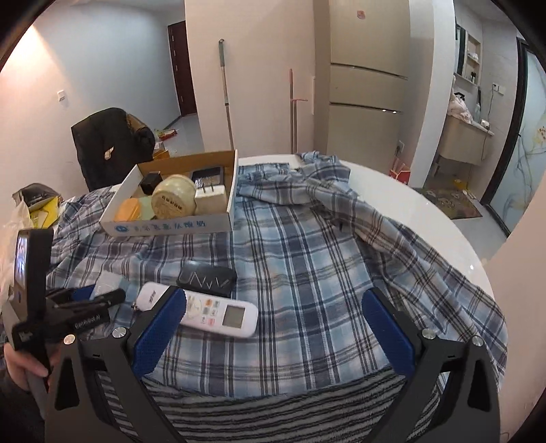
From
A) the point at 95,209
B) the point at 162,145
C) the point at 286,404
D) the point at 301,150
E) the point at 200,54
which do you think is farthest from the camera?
the point at 162,145

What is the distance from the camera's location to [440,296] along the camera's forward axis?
18.8 cm

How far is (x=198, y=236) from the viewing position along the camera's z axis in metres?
0.290

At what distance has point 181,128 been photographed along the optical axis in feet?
9.966

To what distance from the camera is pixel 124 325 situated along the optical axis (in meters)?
0.192

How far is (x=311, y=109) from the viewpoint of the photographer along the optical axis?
146.2 centimetres

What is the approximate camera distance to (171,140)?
264.3 centimetres

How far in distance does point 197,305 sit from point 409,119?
1803 mm

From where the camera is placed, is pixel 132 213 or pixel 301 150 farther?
pixel 301 150

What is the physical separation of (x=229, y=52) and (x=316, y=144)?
3.320 ft

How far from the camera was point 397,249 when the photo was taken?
22.0 centimetres

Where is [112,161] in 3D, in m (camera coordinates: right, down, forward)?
(-1.118, -0.466, 1.106)

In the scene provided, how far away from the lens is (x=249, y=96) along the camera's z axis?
54.20 inches

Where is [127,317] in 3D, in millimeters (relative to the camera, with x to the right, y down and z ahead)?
(-183, 113, 201)

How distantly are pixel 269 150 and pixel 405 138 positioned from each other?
1167 mm

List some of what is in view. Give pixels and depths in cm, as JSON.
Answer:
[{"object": "striped cloth", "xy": [273, 402], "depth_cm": 12.6}, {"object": "blue plaid cloth", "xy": [307, 245], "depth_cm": 28.1}, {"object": "dark coat", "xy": [108, 147], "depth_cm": 105.4}, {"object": "remote", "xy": [218, 311], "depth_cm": 19.9}, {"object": "round white table", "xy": [427, 218], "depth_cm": 31.1}]

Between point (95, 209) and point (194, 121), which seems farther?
point (194, 121)

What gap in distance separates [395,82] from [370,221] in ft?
4.016
